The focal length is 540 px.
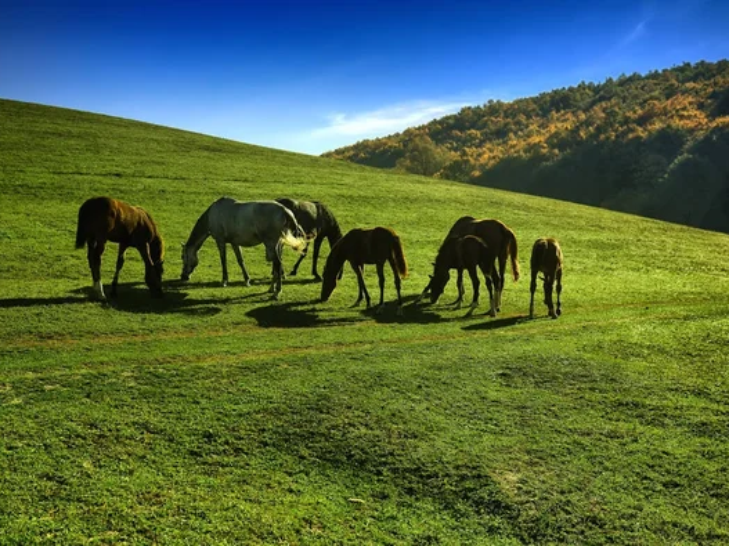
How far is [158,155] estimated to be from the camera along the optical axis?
36723mm

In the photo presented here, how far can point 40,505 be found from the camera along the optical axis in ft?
17.5

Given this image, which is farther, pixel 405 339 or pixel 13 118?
pixel 13 118

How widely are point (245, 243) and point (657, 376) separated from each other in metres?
11.5

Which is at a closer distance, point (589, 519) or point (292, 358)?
point (589, 519)

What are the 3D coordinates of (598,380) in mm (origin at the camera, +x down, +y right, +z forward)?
(1890, 4093, 9480)

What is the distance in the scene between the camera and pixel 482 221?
1578cm

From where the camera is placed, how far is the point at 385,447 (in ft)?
22.9

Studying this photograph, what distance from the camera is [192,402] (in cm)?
784

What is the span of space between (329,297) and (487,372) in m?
6.98

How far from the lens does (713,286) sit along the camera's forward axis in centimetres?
2027

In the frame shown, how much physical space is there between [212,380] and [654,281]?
1845cm

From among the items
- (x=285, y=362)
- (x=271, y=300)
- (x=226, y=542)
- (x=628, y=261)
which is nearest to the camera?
(x=226, y=542)

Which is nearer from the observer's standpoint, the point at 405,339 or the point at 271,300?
the point at 405,339

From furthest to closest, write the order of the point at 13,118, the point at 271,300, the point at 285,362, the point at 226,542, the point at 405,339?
the point at 13,118
the point at 271,300
the point at 405,339
the point at 285,362
the point at 226,542

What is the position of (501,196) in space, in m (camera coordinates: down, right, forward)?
(-5.83, 10.50, 41.48)

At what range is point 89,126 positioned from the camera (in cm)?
4115

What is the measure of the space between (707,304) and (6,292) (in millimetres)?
20045

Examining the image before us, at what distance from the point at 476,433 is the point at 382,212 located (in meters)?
23.9

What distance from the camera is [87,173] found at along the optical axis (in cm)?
2900

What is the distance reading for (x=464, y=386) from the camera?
906 cm

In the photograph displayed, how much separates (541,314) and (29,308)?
1280 centimetres

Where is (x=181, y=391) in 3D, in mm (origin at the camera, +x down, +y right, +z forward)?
(1808, -2775, 8185)
